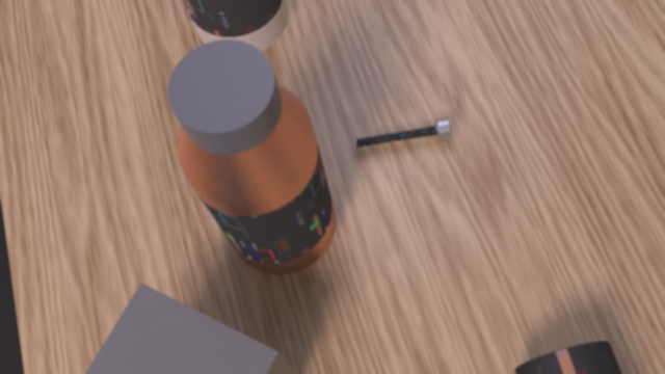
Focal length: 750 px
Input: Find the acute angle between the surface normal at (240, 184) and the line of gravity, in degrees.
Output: 67
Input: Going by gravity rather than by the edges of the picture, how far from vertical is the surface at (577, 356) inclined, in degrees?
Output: 87
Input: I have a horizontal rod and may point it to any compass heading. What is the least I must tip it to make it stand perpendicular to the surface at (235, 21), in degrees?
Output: 0
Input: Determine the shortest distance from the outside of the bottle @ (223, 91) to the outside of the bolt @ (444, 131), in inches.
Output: 0.8
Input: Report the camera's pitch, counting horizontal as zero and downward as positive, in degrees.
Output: 65
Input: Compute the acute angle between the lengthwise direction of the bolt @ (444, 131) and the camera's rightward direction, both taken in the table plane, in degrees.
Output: 7
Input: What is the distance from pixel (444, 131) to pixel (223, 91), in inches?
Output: 4.8
